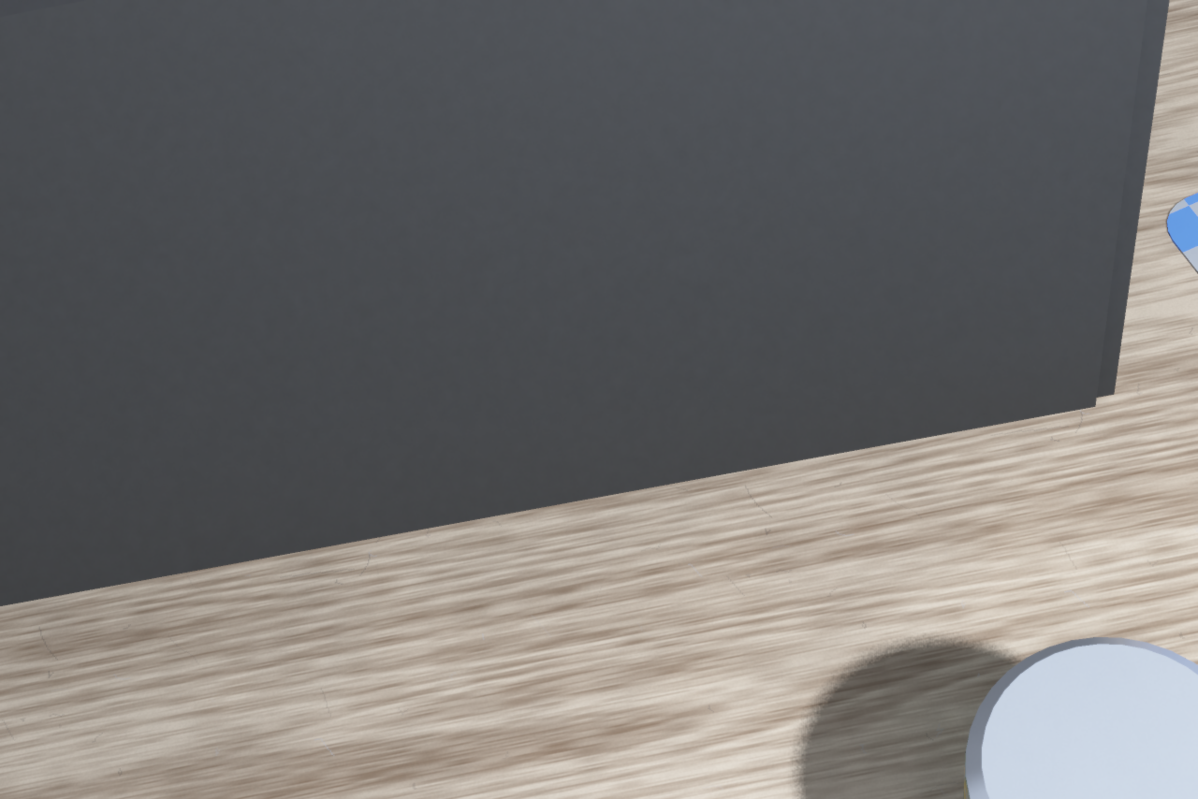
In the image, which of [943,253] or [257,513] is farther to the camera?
[257,513]

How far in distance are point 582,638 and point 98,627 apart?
6.68 inches

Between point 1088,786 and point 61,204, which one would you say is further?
point 61,204

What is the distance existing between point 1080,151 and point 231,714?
0.328 metres

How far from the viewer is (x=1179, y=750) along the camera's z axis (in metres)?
0.504

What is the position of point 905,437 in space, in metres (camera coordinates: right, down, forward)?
(0.105, 0.013, 0.689)

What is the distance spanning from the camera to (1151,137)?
0.748 meters

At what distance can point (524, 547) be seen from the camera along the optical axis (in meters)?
0.689

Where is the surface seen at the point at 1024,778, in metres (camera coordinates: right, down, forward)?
(0.107, 0.095, 0.505)

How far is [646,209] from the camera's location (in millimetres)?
570

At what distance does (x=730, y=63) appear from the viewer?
52.5 centimetres

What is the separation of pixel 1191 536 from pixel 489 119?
0.282m

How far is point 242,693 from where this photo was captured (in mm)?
673

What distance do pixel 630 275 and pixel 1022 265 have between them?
0.122 m

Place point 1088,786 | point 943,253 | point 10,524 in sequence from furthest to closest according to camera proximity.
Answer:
point 10,524
point 943,253
point 1088,786

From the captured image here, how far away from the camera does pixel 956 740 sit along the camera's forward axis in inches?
24.79

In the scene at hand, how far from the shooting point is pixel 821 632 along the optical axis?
25.83 inches

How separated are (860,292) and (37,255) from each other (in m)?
0.243

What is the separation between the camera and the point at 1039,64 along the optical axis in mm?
541

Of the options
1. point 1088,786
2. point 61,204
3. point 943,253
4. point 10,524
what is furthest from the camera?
point 10,524

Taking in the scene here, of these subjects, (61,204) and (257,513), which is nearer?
(61,204)

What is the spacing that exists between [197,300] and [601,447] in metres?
0.154

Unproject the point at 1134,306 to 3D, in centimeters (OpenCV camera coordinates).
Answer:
(18.9, -3.3, 70.9)
